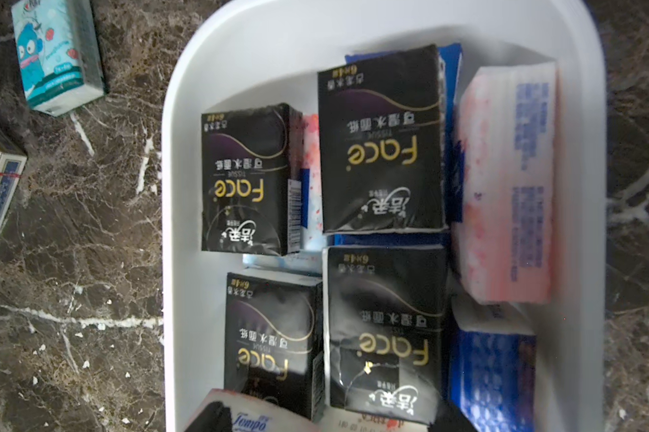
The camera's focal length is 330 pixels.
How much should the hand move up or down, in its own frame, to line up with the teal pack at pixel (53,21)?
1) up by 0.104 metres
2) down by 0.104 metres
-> 1
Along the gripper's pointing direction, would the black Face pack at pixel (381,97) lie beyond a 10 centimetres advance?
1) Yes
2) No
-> 2
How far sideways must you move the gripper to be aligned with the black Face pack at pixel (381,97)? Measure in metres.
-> right by 0.020 metres
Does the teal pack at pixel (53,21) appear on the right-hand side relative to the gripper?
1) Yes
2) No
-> 2
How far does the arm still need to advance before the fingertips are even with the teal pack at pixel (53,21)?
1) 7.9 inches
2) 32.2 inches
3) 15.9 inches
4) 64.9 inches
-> 1
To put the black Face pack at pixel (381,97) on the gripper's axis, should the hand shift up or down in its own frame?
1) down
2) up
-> 2
